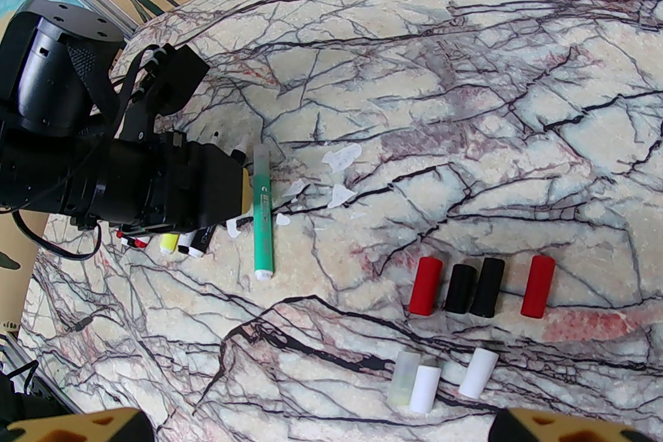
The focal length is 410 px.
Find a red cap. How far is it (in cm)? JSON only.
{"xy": [428, 269], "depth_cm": 26.0}
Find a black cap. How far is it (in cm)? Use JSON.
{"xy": [491, 278], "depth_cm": 24.0}
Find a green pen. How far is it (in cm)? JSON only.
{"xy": [262, 189], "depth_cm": 36.3}
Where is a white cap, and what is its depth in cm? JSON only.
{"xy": [482, 362], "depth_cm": 22.0}
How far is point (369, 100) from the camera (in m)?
0.360
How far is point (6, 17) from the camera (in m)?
0.540
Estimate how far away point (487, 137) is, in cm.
29.1
